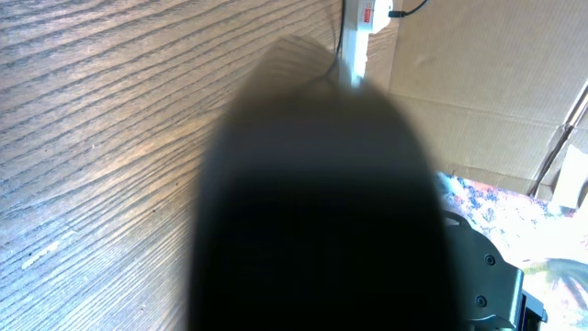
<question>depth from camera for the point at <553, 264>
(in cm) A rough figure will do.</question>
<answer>The depth is 92 centimetres.</answer>
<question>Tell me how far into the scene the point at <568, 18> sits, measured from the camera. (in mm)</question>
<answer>Roughly 621 millimetres from the viewpoint.</answer>
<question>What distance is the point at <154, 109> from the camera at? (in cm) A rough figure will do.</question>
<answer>I'd estimate 20 centimetres.</answer>
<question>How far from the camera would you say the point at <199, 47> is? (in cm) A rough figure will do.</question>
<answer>Its depth is about 22 centimetres.</answer>
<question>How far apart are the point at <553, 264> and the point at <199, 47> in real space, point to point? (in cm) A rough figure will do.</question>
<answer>Just about 119 centimetres.</answer>
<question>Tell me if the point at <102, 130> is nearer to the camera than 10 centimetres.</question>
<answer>No.</answer>
